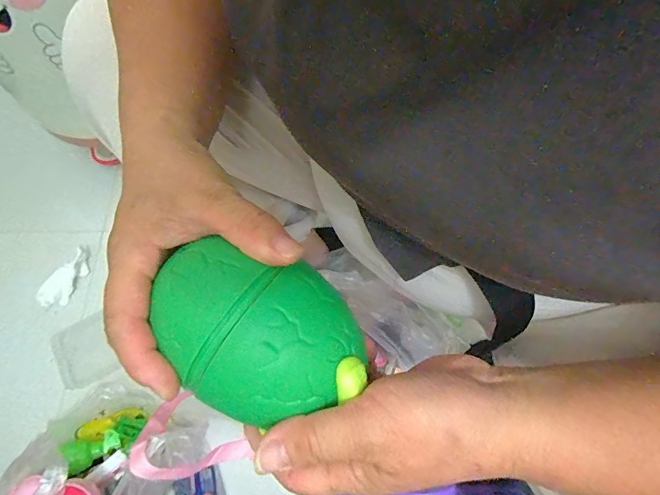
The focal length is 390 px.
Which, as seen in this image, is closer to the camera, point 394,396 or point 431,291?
point 394,396

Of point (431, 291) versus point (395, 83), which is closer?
point (395, 83)

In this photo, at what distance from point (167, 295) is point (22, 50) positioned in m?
0.467

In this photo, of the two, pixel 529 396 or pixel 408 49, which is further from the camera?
pixel 408 49

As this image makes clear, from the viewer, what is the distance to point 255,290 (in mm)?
182

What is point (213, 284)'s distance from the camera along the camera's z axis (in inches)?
7.19

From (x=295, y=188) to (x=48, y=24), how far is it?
0.341 meters

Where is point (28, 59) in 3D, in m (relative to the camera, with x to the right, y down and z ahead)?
(-0.357, -0.223, 0.475)

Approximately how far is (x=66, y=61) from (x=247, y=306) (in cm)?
30.7

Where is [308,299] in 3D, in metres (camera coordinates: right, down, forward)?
(-0.010, 0.025, 0.190)

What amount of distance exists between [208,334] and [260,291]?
29 mm

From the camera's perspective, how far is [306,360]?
0.584ft

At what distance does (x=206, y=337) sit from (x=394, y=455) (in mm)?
94

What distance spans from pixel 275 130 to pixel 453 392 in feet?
0.940

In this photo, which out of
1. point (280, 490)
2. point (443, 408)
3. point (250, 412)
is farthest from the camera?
point (280, 490)

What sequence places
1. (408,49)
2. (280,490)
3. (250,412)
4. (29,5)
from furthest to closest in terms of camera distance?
(280,490)
(29,5)
(408,49)
(250,412)

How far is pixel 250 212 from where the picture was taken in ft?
0.627

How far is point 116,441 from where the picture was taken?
0.582 metres

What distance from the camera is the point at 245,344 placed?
17.5cm

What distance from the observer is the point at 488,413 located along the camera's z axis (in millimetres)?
165

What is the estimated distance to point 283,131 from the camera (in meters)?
0.375

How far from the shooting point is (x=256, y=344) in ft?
0.575

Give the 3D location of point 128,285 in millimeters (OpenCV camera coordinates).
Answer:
(-94, 18, 185)
